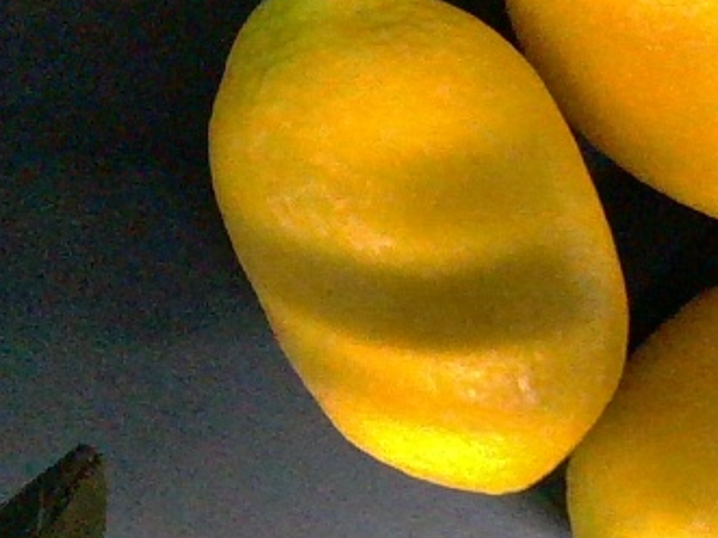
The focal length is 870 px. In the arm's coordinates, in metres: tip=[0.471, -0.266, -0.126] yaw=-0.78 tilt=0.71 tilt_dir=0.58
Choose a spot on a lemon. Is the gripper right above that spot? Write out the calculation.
Lemon: at (421, 224)
Spot straight below the gripper: (416, 475)
Error right in the picture ≈ -0.002 m
Error up in the picture ≈ 0.033 m
Picture right, in the arm's axes = (cos(yaw), sin(yaw)) = (cos(-0.78), sin(-0.78)) = (0.711, -0.703)
Picture up, in the arm's axes = (-sin(yaw), cos(yaw)) = (0.703, 0.711)
Move = error right · picture right + error up · picture up = -0.002 · (0.711, -0.703) + 0.033 · (0.703, 0.711) = (0.022, 0.025) m
New position = tip + move = (0.471, -0.266) + (0.022, 0.025) = (0.493, -0.241) m
Length of the move = √(0.022² + 0.025²) = 0.033 m
Lined up (within 0.02 m)? 0.033 ≥ 0.02, so no
